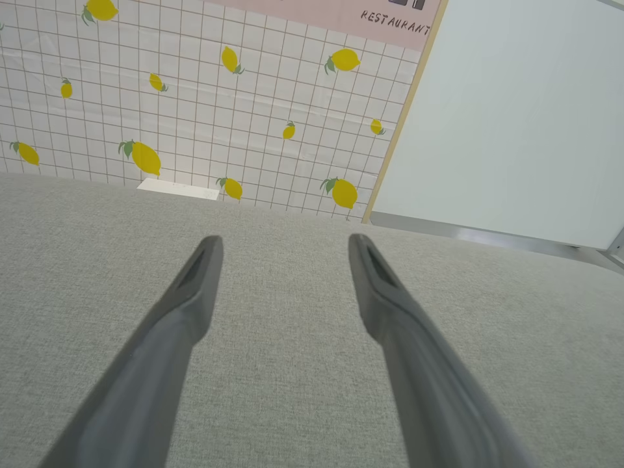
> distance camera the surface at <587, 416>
Around 26.6 cm
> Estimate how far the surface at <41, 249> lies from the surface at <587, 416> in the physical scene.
Around 47.9 cm
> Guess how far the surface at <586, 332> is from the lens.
Around 36.5 cm
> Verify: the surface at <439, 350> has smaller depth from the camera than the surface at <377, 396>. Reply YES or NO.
YES
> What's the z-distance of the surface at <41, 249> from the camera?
Around 25.5 cm
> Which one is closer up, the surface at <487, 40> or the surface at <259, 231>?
The surface at <259, 231>
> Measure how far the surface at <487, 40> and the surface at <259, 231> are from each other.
Around 95.7 cm
